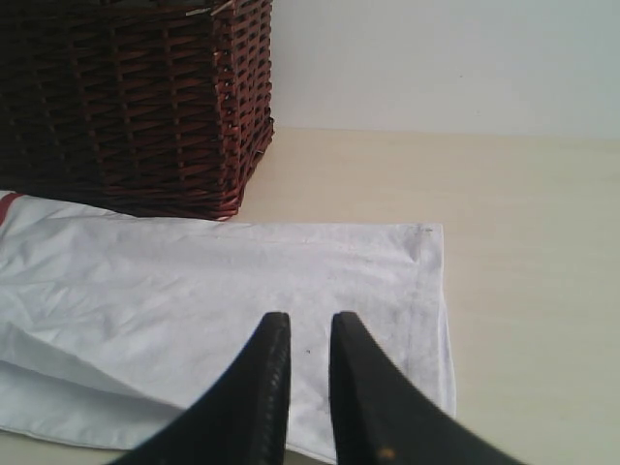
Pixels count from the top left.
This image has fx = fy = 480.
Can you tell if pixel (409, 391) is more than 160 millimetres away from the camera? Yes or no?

No.

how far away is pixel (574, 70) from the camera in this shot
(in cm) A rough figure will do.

59 centimetres.

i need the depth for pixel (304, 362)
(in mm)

332 millimetres.

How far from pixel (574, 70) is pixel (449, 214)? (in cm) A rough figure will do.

27 centimetres.

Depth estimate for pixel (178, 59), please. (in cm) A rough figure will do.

39 centimetres.

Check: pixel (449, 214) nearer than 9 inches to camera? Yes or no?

No.

